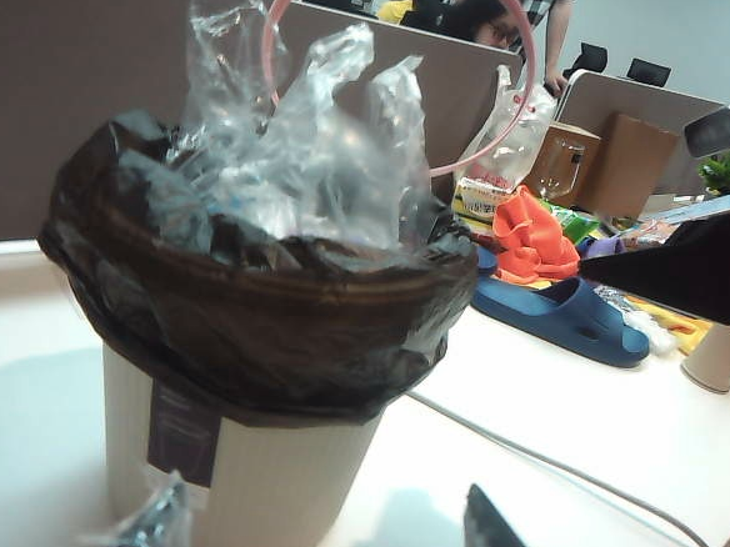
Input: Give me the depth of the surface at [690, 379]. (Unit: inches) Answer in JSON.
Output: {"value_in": 32.9}
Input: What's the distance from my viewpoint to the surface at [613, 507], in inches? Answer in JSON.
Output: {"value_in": 22.0}
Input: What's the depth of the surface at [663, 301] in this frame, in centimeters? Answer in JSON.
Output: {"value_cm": 31.7}
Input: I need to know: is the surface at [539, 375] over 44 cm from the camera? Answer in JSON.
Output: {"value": true}
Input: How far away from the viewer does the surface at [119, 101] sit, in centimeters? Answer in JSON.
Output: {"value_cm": 66.7}
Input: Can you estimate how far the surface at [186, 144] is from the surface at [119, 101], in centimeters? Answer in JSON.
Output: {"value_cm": 39.5}
